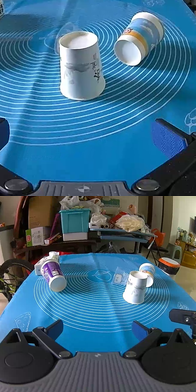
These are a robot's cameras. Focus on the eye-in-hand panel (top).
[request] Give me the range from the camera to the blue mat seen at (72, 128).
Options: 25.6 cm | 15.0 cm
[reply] 25.6 cm
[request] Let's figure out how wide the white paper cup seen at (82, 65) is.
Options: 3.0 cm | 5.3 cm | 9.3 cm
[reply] 5.3 cm
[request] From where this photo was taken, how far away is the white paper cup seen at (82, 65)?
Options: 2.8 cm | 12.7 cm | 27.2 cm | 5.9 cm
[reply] 27.2 cm
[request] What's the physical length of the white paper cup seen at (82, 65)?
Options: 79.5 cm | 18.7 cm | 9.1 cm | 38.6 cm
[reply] 9.1 cm
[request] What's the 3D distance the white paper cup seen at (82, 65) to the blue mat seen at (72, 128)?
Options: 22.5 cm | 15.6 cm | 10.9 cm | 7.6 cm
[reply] 7.6 cm
